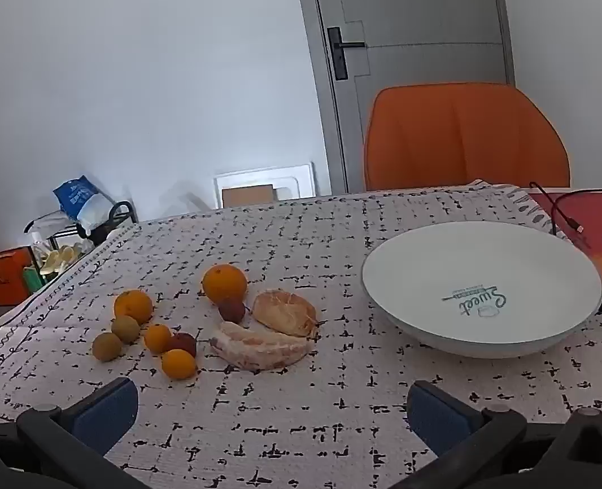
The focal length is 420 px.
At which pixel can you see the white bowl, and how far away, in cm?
(481, 287), 35.4 cm

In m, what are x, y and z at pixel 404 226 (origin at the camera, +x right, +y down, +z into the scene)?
(0.126, -0.023, 0.508)

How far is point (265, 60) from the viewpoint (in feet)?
5.61

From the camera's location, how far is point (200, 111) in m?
1.83

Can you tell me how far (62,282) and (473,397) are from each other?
0.53 metres

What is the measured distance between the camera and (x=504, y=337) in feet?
0.94

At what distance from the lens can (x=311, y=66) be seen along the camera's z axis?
5.558 feet

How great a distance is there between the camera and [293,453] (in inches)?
8.87

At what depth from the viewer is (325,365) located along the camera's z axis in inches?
11.74

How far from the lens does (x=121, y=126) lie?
189.3 cm

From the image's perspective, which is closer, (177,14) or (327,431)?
(327,431)

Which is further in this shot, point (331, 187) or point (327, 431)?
point (331, 187)

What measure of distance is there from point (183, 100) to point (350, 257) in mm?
1635

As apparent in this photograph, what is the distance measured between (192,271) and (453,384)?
0.32m

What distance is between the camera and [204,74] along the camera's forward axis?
1.76m

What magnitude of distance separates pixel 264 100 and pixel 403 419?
5.672 feet

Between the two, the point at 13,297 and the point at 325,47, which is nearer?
the point at 325,47

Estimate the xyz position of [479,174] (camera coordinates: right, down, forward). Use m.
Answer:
(0.399, -0.162, 0.875)
